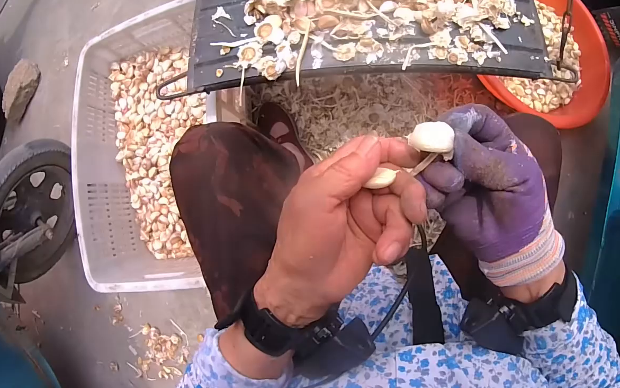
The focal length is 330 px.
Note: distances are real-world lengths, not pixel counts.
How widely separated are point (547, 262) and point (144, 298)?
3.292ft

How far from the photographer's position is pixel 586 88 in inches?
25.69

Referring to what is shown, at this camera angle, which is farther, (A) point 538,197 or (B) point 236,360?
(B) point 236,360

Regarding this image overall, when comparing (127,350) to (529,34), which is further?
(127,350)

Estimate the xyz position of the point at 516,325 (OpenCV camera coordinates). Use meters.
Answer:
(0.167, 0.110, 0.212)

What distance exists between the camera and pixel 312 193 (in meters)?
0.192

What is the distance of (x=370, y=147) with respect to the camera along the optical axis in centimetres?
19.4

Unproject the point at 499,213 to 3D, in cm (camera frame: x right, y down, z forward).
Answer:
(12.4, 1.2, 18.9)

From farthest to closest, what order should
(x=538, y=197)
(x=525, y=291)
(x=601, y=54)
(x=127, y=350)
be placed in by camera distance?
(x=127, y=350) > (x=601, y=54) > (x=525, y=291) > (x=538, y=197)

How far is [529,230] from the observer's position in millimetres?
177

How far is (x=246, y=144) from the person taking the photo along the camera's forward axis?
37.5 centimetres

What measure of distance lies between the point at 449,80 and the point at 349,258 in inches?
28.89

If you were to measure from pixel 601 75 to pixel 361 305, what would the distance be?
932mm

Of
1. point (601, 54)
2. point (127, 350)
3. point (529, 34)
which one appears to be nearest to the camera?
point (529, 34)

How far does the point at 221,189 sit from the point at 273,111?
49.2 centimetres

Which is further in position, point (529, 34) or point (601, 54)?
point (601, 54)

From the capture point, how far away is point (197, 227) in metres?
0.351

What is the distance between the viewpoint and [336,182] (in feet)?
0.632

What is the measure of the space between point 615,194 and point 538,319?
1.849 feet

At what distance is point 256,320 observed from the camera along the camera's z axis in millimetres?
211

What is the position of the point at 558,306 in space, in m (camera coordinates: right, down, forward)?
(0.181, 0.084, 0.180)

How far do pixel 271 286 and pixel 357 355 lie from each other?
0.077 metres

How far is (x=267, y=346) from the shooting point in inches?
8.46
